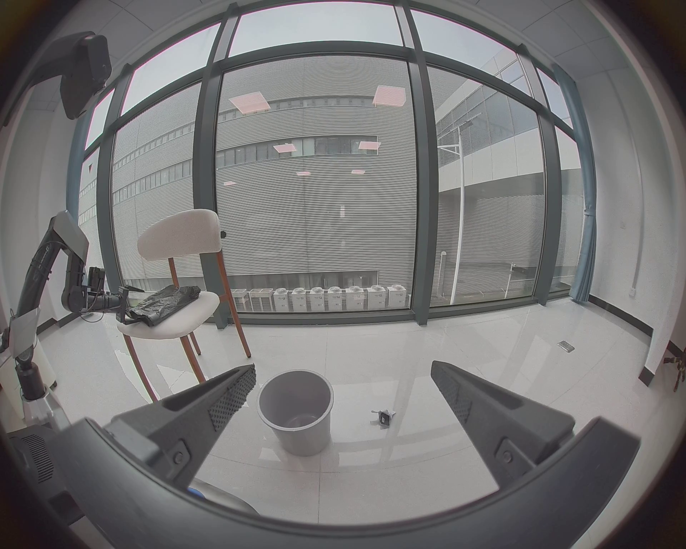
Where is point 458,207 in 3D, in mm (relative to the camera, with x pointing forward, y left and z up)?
(1110, -816, 477)

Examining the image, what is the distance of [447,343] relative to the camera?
979 mm

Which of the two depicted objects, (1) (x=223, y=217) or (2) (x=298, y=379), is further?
(1) (x=223, y=217)

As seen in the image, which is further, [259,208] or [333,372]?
[259,208]

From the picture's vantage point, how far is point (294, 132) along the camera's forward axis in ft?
3.240

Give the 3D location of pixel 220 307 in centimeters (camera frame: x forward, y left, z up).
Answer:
(114.3, 84.4, -22.0)

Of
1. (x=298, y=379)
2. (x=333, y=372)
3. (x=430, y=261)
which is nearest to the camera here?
(x=298, y=379)

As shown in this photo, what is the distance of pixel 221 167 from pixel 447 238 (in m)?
1.642

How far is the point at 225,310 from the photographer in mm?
1204

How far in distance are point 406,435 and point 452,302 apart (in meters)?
1.091

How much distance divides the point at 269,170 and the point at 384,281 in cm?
106.6

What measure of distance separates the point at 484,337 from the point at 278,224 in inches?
60.05

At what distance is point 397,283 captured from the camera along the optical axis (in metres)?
1.274

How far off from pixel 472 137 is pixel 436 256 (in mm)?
928

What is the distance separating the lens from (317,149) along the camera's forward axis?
1.027 meters

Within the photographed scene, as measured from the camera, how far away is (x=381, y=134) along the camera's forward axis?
100.3cm

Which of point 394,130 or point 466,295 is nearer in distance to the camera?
point 394,130

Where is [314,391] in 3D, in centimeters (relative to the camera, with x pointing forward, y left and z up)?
(57.8, 9.2, -39.9)

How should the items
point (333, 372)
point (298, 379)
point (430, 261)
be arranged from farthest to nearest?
point (430, 261) → point (333, 372) → point (298, 379)

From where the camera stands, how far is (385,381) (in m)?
0.758

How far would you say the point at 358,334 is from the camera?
1135 mm

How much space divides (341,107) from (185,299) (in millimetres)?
1371

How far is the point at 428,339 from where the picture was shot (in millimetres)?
1032
